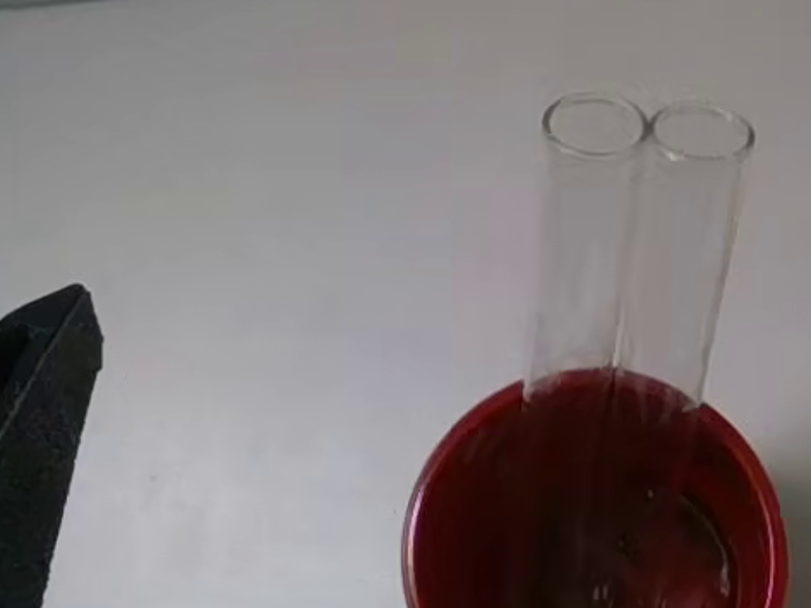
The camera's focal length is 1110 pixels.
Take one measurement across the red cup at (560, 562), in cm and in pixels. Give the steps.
True size: about 8.2 cm
Endpoints: (403, 562), (787, 562)
Apparent size = 787 - 403 = 384 px
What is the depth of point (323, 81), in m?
0.399
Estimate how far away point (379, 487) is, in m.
0.351
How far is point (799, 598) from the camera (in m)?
0.314
